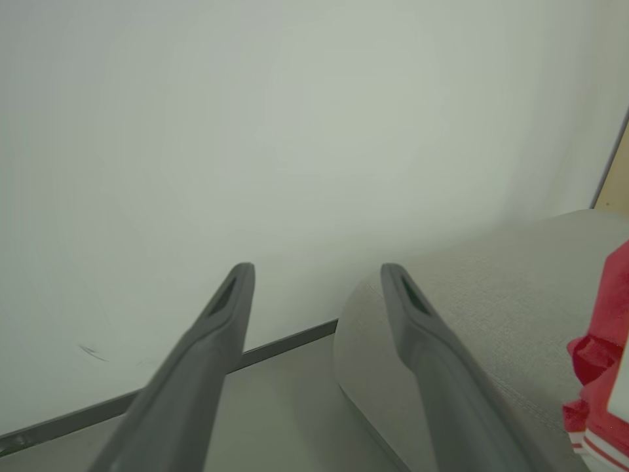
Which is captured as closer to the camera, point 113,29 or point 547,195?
point 113,29

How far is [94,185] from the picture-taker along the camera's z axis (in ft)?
1.727

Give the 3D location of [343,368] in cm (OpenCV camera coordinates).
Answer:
(5.8, 26.2, 61.6)

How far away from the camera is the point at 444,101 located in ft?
2.749

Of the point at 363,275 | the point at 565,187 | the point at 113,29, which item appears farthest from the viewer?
the point at 565,187

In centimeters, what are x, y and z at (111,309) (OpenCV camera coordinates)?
(-38.7, 14.1, 60.5)

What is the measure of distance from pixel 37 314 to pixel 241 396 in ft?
1.443

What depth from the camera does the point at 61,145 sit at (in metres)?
0.488

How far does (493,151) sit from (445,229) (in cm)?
29.6

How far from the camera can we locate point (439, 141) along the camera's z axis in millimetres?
886

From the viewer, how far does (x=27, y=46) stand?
0.431 meters

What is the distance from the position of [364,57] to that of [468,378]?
74.8 centimetres

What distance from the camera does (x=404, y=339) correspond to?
0.275 ft

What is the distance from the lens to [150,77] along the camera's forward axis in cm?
51.6

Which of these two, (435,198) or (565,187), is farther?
(565,187)

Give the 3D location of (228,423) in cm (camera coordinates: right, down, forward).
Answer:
(-18.7, 40.8, 67.6)

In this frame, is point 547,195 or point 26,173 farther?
point 547,195

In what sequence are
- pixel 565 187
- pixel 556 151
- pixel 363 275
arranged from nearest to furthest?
1. pixel 363 275
2. pixel 556 151
3. pixel 565 187

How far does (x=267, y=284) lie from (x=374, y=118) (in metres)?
0.468

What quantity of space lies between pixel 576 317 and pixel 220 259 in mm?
633

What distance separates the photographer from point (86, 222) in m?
0.539

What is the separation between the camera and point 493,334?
418 mm

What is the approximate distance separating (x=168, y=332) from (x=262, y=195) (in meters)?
0.357
